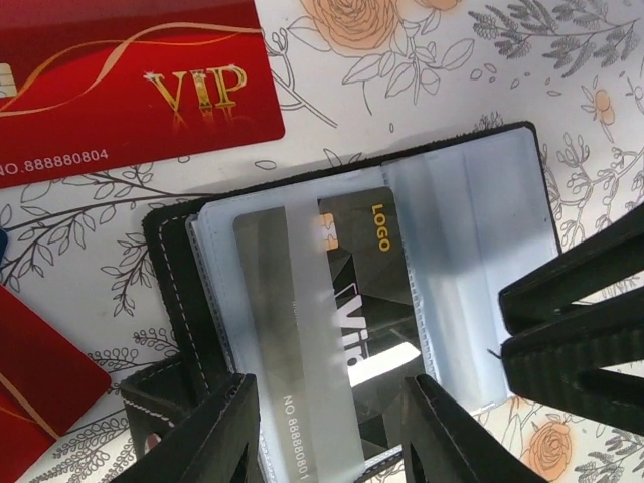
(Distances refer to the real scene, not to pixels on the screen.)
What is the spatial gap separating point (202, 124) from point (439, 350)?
10.9 cm

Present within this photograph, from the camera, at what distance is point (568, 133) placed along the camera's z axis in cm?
19.5

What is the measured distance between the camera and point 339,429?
0.136 metres

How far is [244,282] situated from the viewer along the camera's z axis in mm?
124

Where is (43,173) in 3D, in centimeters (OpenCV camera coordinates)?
(-7.3, -1.8, 11.3)

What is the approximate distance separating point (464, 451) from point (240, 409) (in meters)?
0.042

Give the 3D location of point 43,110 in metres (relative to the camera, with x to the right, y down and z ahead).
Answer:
(-0.073, -0.034, 0.113)

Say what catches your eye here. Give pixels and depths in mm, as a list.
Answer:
- red VIP card (97, 86): 118 mm

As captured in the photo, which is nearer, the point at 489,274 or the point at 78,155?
the point at 78,155

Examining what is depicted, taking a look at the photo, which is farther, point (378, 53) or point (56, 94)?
point (378, 53)

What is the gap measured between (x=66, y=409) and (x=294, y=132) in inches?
4.02

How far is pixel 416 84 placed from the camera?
0.161m

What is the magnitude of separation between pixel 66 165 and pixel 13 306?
3.8cm

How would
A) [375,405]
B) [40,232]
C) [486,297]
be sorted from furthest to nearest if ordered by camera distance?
[486,297] > [375,405] > [40,232]

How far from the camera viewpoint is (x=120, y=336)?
0.396 feet

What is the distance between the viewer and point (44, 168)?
0.371 feet

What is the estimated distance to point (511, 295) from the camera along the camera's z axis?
0.118 metres

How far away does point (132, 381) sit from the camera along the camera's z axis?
0.118 metres
